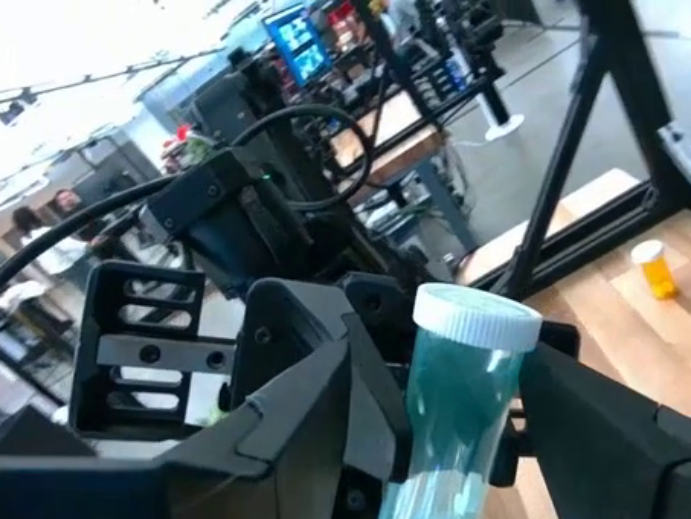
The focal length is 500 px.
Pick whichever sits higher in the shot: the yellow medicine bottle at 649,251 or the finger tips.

the yellow medicine bottle at 649,251

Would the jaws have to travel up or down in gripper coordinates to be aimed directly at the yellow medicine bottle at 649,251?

down

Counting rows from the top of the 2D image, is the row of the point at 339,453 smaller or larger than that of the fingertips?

larger

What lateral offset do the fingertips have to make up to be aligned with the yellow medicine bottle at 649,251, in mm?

right by 233

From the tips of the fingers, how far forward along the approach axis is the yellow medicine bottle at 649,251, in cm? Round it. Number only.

37

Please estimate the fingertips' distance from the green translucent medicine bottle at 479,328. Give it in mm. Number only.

18

